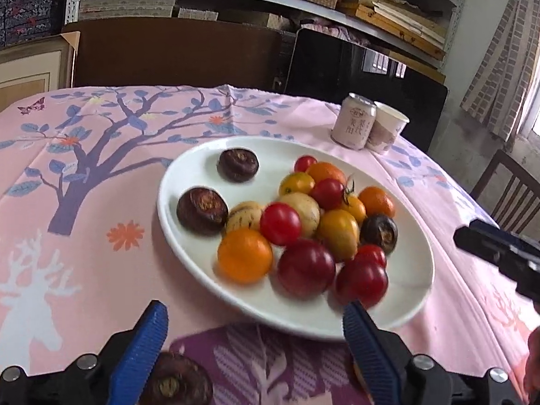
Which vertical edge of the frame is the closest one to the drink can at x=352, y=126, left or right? Right.
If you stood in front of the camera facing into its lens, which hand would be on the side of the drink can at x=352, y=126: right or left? Left.
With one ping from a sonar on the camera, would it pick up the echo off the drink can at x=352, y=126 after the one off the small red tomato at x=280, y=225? Yes.
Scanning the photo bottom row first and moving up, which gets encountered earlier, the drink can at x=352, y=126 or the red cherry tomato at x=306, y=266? The red cherry tomato.
